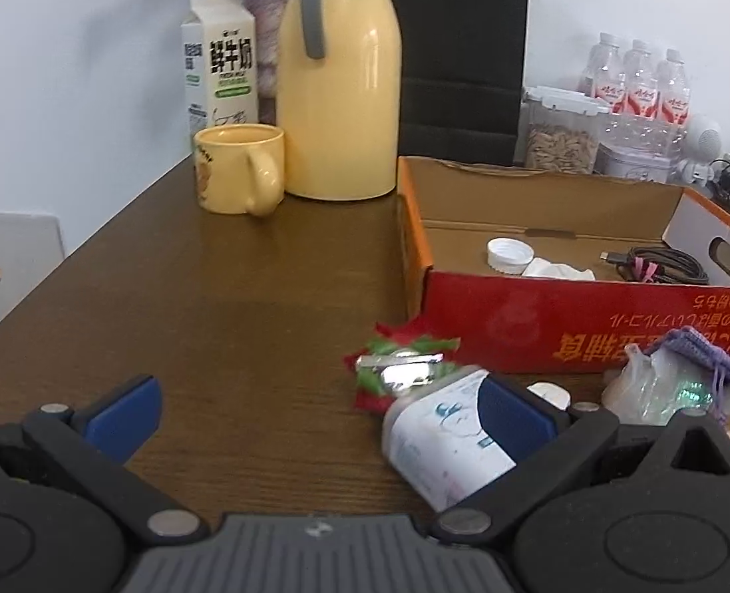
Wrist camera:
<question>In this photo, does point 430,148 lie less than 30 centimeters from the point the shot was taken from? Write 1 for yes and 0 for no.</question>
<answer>0</answer>
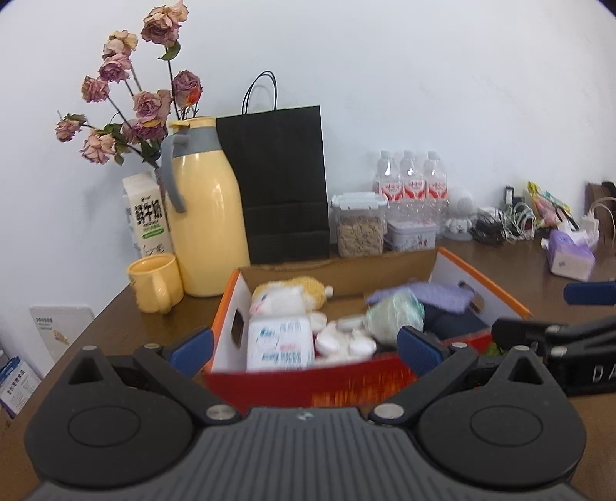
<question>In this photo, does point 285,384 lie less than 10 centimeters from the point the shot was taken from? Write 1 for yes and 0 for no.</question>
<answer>0</answer>
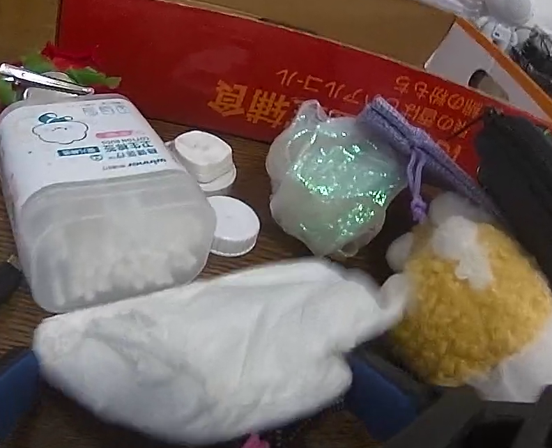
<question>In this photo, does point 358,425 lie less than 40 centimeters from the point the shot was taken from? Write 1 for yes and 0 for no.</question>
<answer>1</answer>
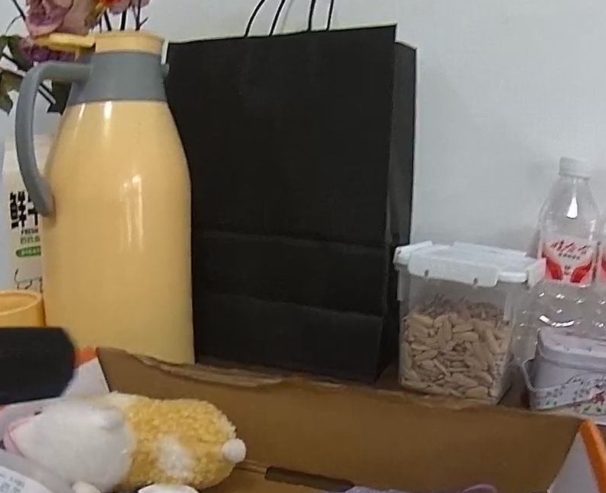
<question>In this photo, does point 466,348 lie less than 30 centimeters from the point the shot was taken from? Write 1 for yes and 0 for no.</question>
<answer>0</answer>
